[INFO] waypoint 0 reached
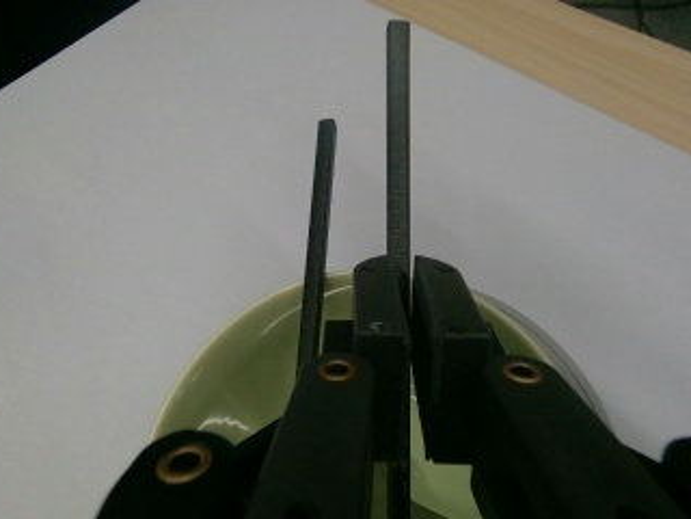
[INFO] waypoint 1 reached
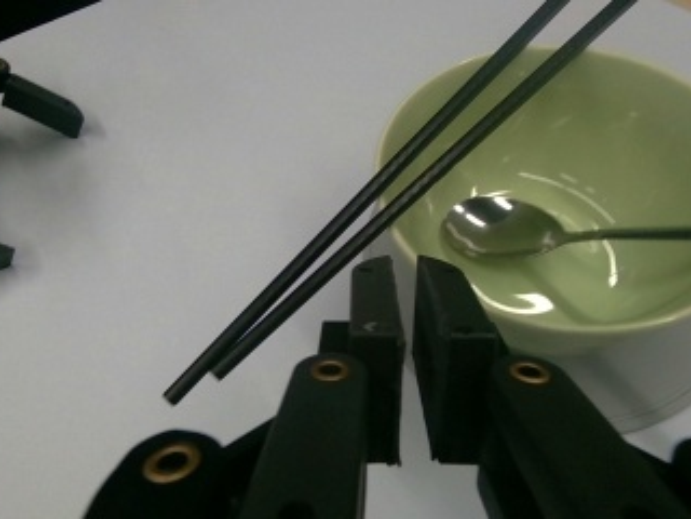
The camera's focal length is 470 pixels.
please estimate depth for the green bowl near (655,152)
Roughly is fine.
18 centimeters
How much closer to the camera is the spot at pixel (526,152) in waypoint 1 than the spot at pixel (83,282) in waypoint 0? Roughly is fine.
5 centimeters
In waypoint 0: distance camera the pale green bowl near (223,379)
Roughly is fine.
15 centimeters
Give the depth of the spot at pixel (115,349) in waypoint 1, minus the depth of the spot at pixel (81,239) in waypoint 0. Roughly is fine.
-5 centimeters
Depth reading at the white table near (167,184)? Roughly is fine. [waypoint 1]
26 centimeters
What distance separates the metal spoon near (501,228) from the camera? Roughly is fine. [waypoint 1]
19 centimeters
